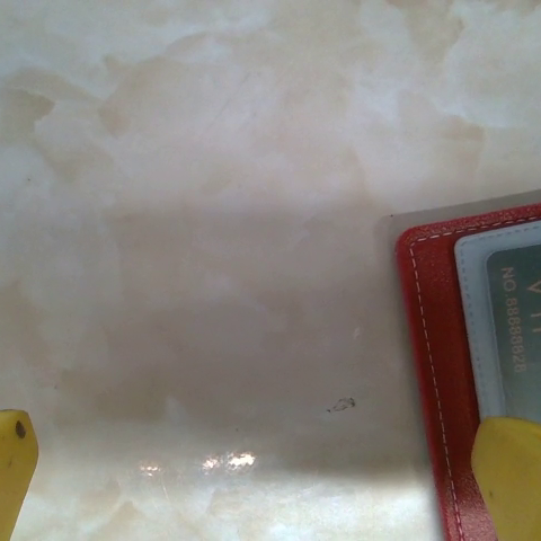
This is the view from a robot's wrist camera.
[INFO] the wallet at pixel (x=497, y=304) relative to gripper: right: 5.7 cm / up: 2.0 cm / forward: 2.1 cm
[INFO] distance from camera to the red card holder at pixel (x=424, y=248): 10.9 cm
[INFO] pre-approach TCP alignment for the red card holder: right: 4.2 cm / up: 3.0 cm
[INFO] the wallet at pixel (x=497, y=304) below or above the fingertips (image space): above
